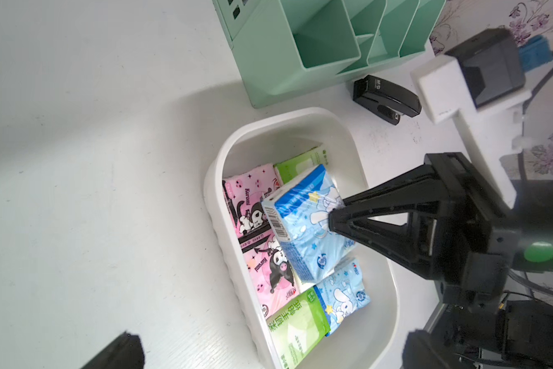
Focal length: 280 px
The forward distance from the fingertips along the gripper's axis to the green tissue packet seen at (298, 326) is 12.2 cm.
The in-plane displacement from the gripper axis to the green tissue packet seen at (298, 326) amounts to 2.2 cm right and 14.7 cm down.
